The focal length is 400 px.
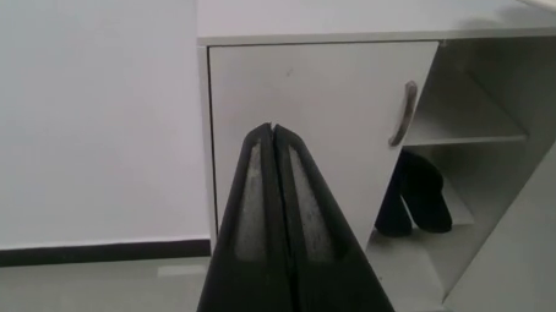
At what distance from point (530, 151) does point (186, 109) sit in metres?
0.533

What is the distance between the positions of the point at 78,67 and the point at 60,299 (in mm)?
556

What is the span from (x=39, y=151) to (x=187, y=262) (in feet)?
1.421

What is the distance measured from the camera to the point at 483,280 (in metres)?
0.720

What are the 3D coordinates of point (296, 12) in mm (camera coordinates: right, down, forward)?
(17, -138, 389)

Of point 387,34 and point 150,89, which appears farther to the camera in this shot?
point 150,89

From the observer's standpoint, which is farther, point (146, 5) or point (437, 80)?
point (437, 80)

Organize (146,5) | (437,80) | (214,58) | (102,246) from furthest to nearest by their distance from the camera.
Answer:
(102,246) > (437,80) > (146,5) > (214,58)

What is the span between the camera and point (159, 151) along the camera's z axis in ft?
2.459

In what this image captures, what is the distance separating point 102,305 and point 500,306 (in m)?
0.790

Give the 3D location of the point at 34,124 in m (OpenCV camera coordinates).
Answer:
(-0.426, -0.056, 0.666)

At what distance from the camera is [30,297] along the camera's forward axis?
2.811 feet

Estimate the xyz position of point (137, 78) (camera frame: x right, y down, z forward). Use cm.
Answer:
(-23.2, -12.8, 64.5)

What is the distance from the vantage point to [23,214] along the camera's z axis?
0.803 meters

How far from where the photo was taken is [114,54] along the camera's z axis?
0.610 metres

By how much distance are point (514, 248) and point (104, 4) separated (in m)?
0.721

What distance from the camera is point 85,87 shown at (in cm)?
63.9

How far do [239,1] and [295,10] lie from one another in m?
0.060

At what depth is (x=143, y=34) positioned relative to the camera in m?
0.600

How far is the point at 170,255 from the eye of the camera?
95.7cm

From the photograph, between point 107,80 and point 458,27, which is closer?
point 458,27

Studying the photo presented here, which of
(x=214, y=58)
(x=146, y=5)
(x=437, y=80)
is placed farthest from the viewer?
(x=437, y=80)

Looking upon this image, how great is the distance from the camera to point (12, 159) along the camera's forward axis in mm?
706
